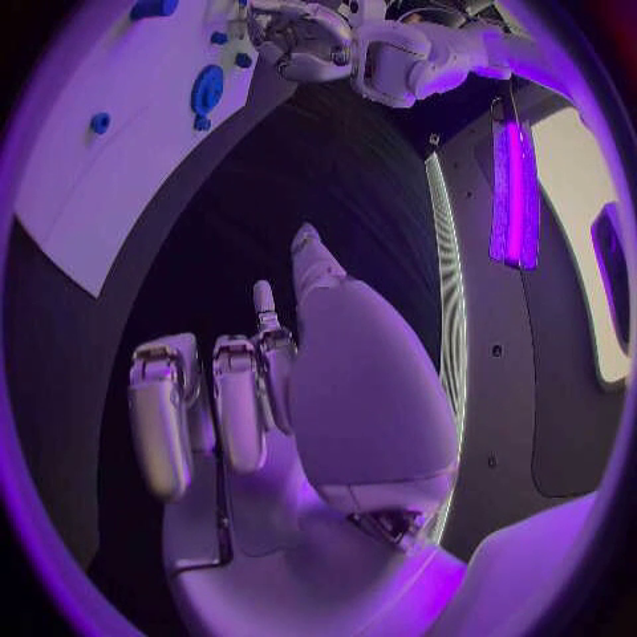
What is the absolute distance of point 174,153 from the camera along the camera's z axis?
6.61 inches

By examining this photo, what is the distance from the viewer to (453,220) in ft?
5.058

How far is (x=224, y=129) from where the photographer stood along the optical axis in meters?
0.266
